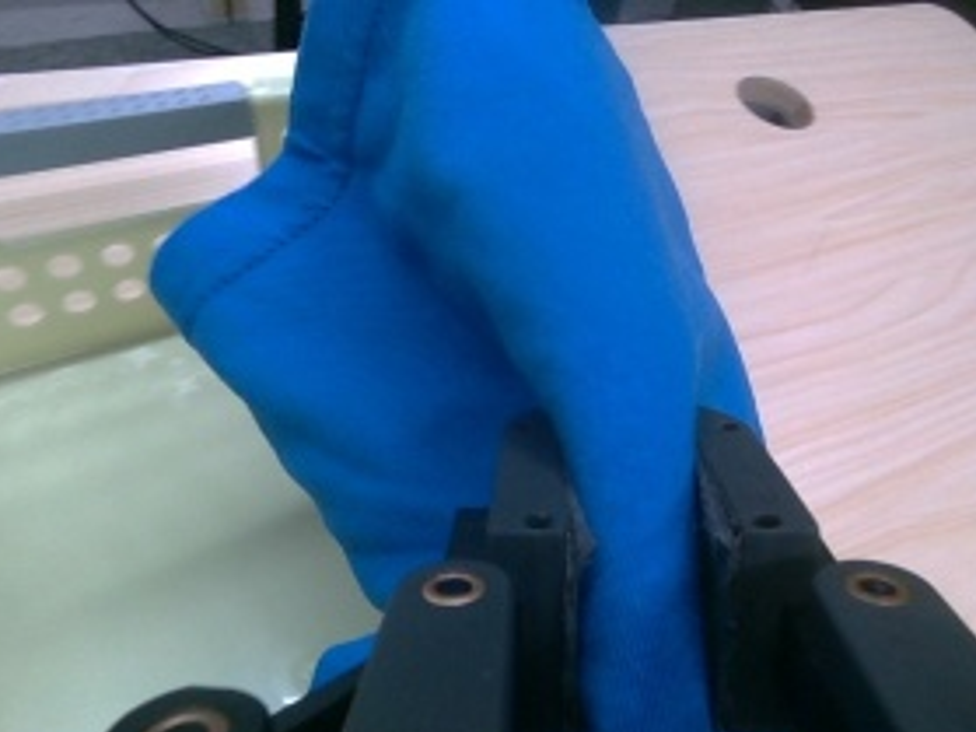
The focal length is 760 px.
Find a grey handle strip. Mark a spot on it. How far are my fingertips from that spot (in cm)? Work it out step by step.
Where the fingertips would meet: pixel (610, 471), depth: about 11.4 cm
Grey handle strip: pixel (19, 141), depth: about 19.6 cm
Forward = object depth - fingertip depth = 19.6 - 11.4 = 8.2 cm
Right of the fingertips: about -14.7 cm
Down from the fingertips: about -8.0 cm
Total distance = sqrt(forward^2 + right^2 + down^2) = sqrt(8.2^2 + (-14.7)^2 + (-8.0)^2) = 18.6 cm
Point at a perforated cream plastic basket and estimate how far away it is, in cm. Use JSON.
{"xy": [75, 558], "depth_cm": 21.8}
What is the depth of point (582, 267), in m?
0.091
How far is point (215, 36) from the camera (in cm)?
142.3
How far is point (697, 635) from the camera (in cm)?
8.8
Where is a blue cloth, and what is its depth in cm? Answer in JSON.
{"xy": [372, 281], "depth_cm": 12.8}
